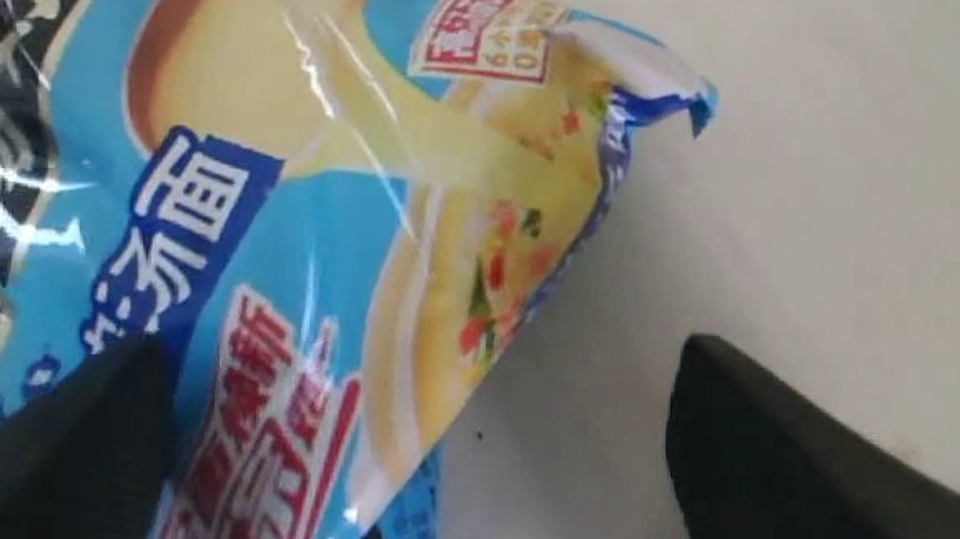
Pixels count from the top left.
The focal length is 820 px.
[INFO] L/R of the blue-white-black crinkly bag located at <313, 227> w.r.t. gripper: Left
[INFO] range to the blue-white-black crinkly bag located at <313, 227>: 111 millimeters
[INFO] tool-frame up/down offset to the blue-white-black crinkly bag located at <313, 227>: Up 26 millimeters
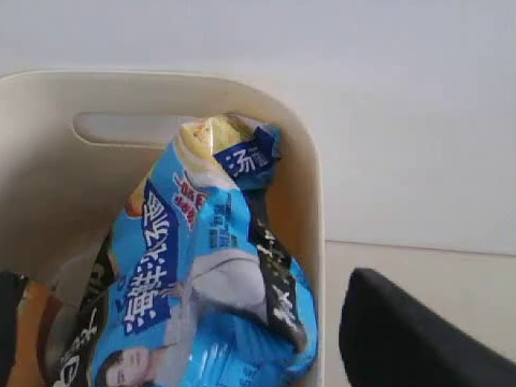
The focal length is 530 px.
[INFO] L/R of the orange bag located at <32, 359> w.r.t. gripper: Left
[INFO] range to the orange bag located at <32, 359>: 233 millimeters
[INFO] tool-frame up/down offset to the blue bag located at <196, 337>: Down 32 millimeters
